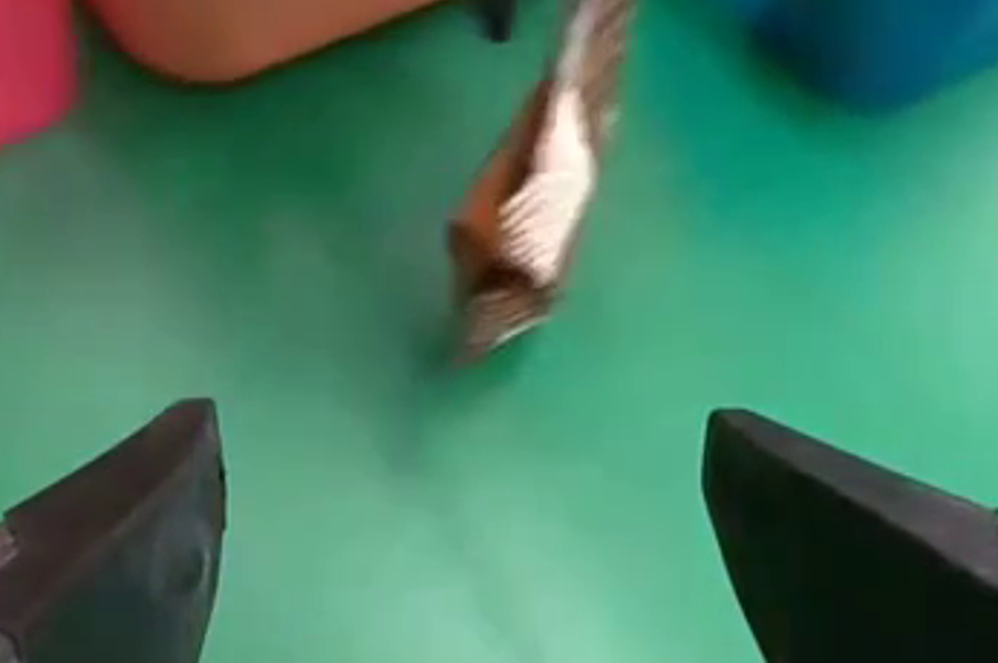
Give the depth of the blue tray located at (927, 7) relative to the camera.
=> 255 mm.
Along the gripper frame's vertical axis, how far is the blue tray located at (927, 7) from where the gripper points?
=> Up 37 mm.
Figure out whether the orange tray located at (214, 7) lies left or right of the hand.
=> Left.
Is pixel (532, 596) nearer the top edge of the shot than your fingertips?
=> No.
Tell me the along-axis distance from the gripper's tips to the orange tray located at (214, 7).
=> 167 mm.
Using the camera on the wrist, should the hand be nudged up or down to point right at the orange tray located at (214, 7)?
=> Up.
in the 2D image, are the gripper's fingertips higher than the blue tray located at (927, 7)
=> No.
